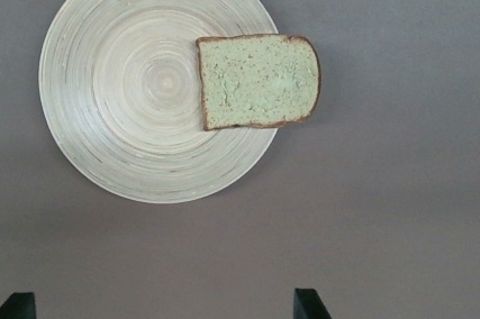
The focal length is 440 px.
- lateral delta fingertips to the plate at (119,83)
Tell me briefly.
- Best guess: 8.6cm left.
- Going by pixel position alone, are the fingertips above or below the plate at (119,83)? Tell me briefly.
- In the photo, the fingertips are below the plate at (119,83).
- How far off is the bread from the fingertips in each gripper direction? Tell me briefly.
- Roughly 9.0cm right, 9.7cm up and 36.1cm forward.
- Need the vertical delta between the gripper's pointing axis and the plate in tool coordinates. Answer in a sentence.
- I'd say 9.2cm up.
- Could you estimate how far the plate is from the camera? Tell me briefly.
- Somewhere near 55.8cm.
